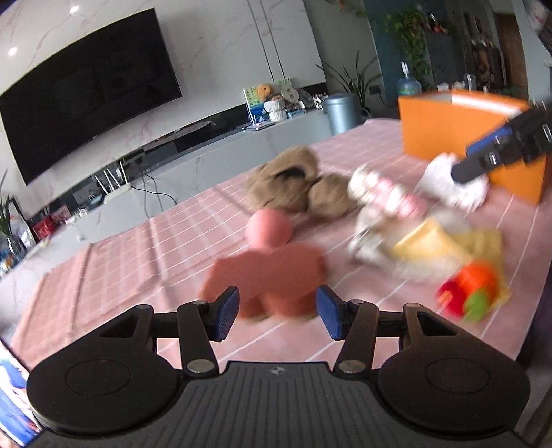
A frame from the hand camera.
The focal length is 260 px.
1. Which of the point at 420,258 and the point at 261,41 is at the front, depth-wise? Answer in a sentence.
The point at 420,258 is closer to the camera.
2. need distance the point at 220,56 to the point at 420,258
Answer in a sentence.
That's roughly 1.82 m.
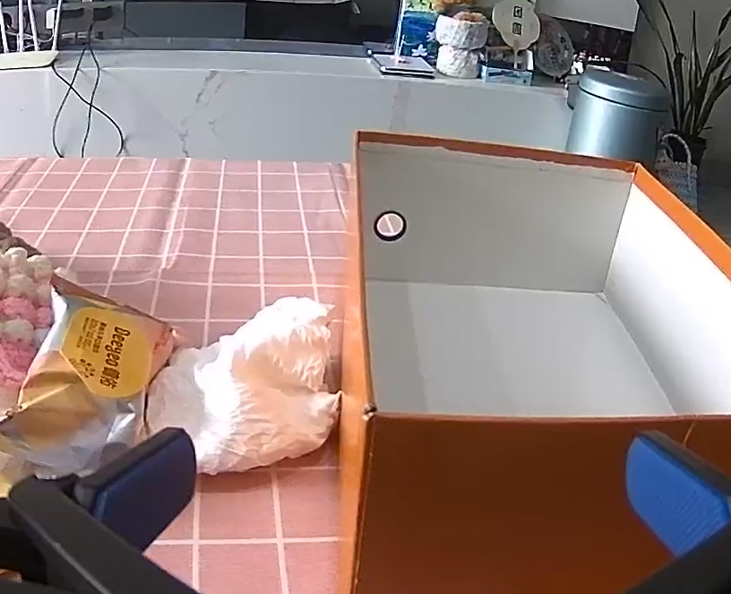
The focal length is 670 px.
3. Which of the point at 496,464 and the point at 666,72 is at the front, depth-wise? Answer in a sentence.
The point at 496,464 is closer to the camera.
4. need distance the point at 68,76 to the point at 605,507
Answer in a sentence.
That's roughly 1.67 m.
